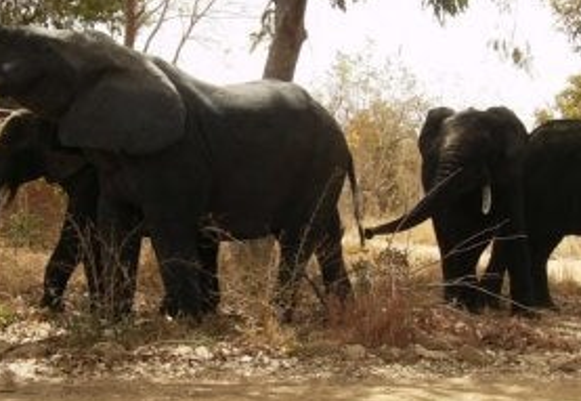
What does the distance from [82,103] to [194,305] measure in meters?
1.92

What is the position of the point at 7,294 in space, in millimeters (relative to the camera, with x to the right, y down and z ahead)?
(-2866, 955, 13327)

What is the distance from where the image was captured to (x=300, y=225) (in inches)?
493

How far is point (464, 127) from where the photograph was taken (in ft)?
44.4

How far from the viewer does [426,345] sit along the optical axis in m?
10.6

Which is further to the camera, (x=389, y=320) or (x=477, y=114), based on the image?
(x=477, y=114)

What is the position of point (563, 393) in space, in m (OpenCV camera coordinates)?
(1.89, 1.34, 9.38)

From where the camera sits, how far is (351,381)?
31.0 ft

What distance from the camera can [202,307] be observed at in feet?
37.0

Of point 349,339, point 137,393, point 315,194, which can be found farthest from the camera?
point 315,194

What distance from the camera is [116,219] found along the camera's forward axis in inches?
444

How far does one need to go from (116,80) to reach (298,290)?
2453 mm

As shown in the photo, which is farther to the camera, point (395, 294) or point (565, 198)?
point (565, 198)

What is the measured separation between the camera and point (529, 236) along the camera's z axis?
47.8ft

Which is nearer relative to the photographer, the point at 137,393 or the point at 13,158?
the point at 137,393

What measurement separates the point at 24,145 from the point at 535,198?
562 cm

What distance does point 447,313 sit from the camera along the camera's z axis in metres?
11.5

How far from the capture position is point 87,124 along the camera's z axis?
10.8 m

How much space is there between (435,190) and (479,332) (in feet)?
7.90

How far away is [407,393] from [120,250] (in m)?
3.22

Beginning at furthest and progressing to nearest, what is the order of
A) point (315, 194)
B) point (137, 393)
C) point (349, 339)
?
point (315, 194) > point (349, 339) > point (137, 393)

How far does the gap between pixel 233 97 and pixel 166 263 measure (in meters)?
1.91

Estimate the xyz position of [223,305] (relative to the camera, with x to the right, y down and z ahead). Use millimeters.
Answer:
(-647, 1004, 12734)
